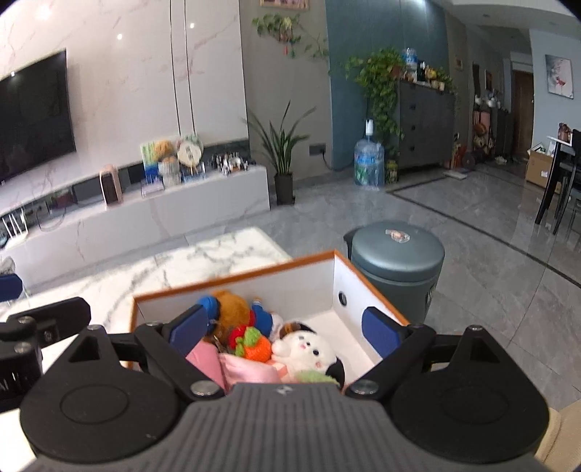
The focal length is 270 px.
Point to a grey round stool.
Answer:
[396,254]

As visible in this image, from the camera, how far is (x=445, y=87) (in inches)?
92.04

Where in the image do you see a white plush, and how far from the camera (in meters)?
(309,350), 0.301 meters

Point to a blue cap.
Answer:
(211, 307)

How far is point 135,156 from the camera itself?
1548mm

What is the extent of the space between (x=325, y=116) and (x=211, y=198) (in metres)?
1.25

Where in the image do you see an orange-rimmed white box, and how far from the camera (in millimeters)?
(232, 278), 358 millimeters

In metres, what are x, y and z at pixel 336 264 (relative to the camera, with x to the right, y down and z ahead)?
(0.075, 0.029, 0.401)

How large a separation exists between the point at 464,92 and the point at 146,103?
14.001ft

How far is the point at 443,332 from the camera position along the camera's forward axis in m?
0.85

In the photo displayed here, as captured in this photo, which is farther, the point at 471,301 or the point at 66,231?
the point at 66,231

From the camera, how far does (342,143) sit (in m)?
2.35

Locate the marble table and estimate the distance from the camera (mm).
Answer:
(163, 272), 584 mm

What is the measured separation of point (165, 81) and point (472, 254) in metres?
2.17

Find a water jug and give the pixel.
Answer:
(369, 163)

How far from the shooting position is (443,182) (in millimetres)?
2414

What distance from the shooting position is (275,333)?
1.176 feet

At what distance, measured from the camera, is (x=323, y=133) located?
87.74 inches

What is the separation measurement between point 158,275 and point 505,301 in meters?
1.35

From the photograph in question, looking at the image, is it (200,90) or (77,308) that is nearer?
(77,308)

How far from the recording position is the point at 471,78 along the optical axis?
303.8cm

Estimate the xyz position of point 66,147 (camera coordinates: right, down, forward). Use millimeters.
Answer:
(-1337, -594, 1180)
